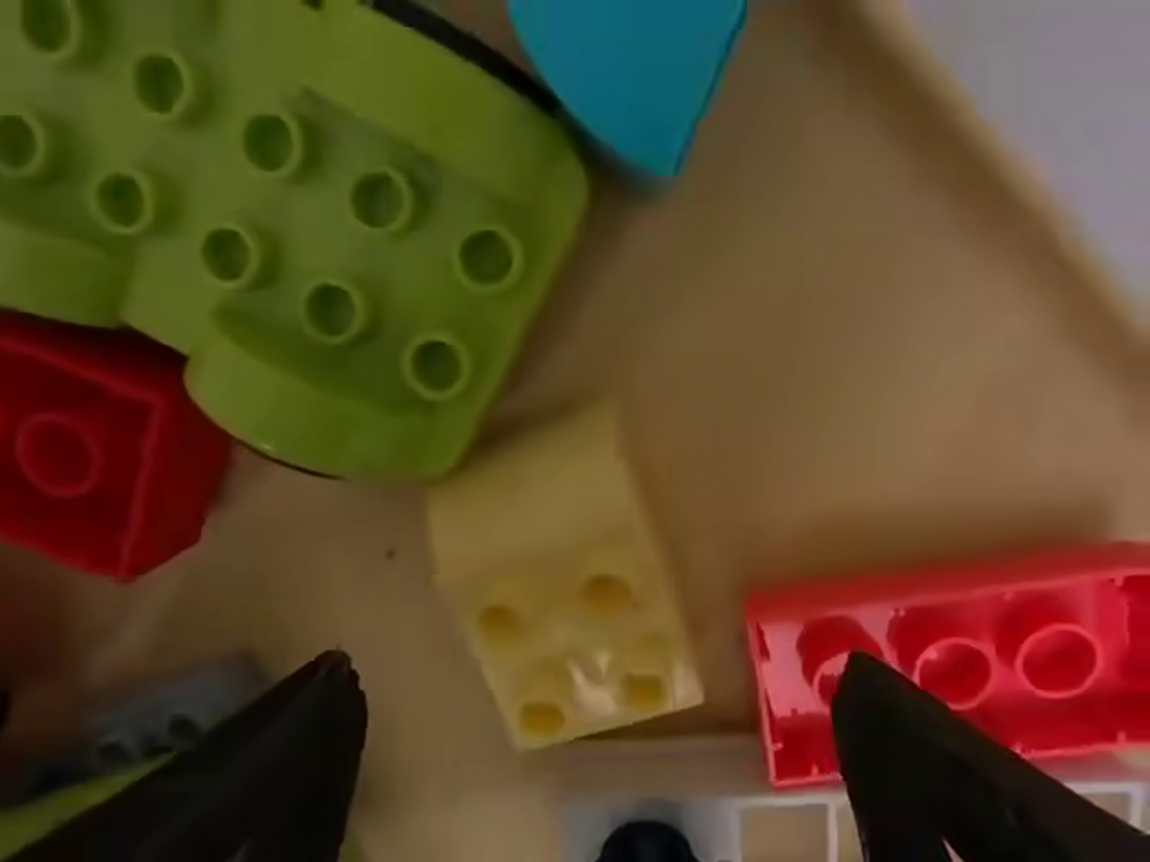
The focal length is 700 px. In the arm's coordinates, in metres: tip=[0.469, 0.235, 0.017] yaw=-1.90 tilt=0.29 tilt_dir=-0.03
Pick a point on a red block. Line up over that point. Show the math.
Red block: at (953, 656)
Spot straight below the gripper: (602, 637)
Gap right in the image ≈ 0.056 m
Gap up in the image ≈ -0.004 m
Image right, in the arm's axes = (cos(yaw), sin(yaw)) = (cos(-1.90), sin(-1.90)) = (-0.323, -0.946)
Image up, in the arm's axes = (-sin(yaw), cos(yaw)) = (0.946, -0.323)
Move = gap right × image right + gap up × image up = 0.056 × (-0.323, -0.946) + (-0.004) × (0.946, -0.323) = (-0.022, -0.052) m
Target = tip + move = (0.469, 0.235) + (-0.022, -0.052) = (0.447, 0.183) m
Length of the move = √((-0.022)² + (-0.052)²) = 0.056 m
Lined up already (within 0.02 m)? 0.056 ≥ 0.02, so no
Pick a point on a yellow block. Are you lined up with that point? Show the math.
Yellow block: at (566, 584)
Spot straight below the gripper: (602, 637)
Gap right in the image ≈ -0.005 m
Gap up in the image ≈ 0.009 m
Image right, in the arm's axes = (cos(yaw), sin(yaw)) = (cos(-1.90), sin(-1.90)) = (-0.323, -0.946)
Image up, in the arm's axes = (-sin(yaw), cos(yaw)) = (0.946, -0.323)
Move = gap right × image right + gap up × image up = -0.005 × (-0.323, -0.946) + 0.009 × (0.946, -0.323) = (0.010, 0.002) m
Target = tip + move = (0.469, 0.235) + (0.010, 0.002) = (0.479, 0.237) m
Length of the move = √(0.010² + 0.002²) = 0.010 m
Lined up (within 0.02 m)? 0.010 < 0.02, so yes
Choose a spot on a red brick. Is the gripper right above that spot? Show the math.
Red brick: at (97, 448)
Spot straight below the gripper: (602, 637)
Gap right in the image ≈ -0.074 m
Gap up in the image ≈ 0.031 m
Image right, in the arm's axes = (cos(yaw), sin(yaw)) = (cos(-1.90), sin(-1.90)) = (-0.323, -0.946)
Image up, in the arm's axes = (-sin(yaw), cos(yaw)) = (0.946, -0.323)
Move = gap right × image right + gap up × image up = -0.074 × (-0.323, -0.946) + 0.031 × (0.946, -0.323) = (0.053, 0.060) m
Target = tip + move = (0.469, 0.235) + (0.053, 0.060) = (0.522, 0.295) m
Length of the move = √(0.053² + 0.060²) = 0.080 m
Lined up (within 0.02 m)? 0.080 ≥ 0.02, so no
